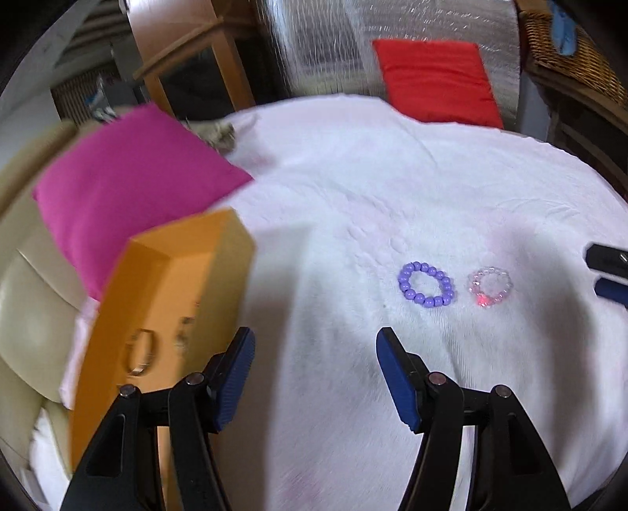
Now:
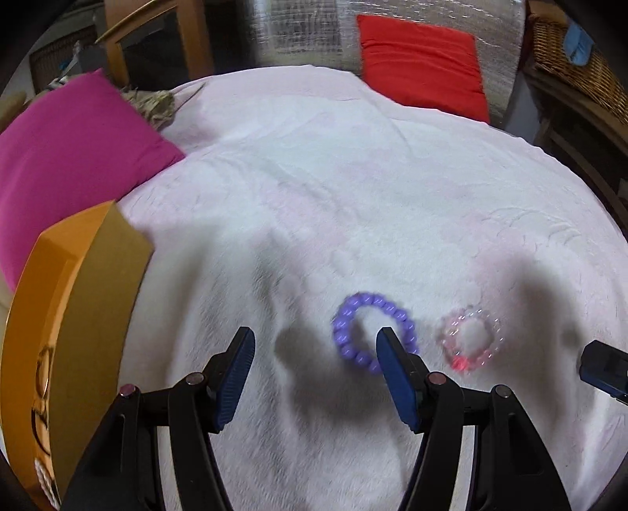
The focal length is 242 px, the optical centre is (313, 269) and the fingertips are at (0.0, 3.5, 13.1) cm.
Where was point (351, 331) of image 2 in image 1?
[410, 284]
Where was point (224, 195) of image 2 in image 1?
[305, 207]
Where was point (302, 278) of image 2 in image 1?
[374, 255]
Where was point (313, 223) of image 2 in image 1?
[376, 221]
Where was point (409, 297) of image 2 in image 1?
[445, 264]
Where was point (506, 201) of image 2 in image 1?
[511, 195]
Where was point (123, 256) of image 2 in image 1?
[240, 248]
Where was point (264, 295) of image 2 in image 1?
[351, 266]
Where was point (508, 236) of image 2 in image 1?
[511, 219]
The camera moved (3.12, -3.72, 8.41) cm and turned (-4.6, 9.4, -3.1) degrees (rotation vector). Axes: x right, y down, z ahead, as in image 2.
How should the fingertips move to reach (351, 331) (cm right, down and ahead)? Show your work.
Match in image 1: (410, 284)
Lens distortion: small
With the camera's turn undone = (410, 284) rotated by (4.6, -9.4, 3.1) degrees = (366, 268)
Parallax in y = 268 - 331 = -63 px
Pixels from centre = 268 - 269 = -1 px
Depth = (focal length · move down - pixels from centre · move ahead) / parallax = (242 · (-3.72) - (-1) · 8.41) / (-63) = (-900.24 - (-8.41)) / (-63) = -891.83 / (-63) = 14.2 cm
Right of the camera = (x - centre x) · depth / focal length = (351 - 313) · 14.2 / 242 = 2.2 cm
Down from the camera = (y - centre y) · depth / focal length = (331 - 269) · 14.2 / 242 = 3.6 cm
From the fingertips = (right, down, depth) - fingertips = (2.2, 3.6, 14.2) - (0.0, 3.5, 13.1) = (2.2, 0.1, 1.1) cm
Between the fingers? maybe
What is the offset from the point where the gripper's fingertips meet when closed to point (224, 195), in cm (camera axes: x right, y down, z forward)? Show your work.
Match in image 1: (305, 207)
Lens distortion: too large to triangulate
Depth ≈ 22.1 cm
Right of the camera ≈ -8.8 cm
Down from the camera ≈ -7.3 cm
From the fingertips = (right, down, depth) - fingertips = (-8.8, -7.3, 22.1) - (0.0, 3.5, 13.1) = (-8.8, -10.8, 9.0) cm
Between the fingers? no
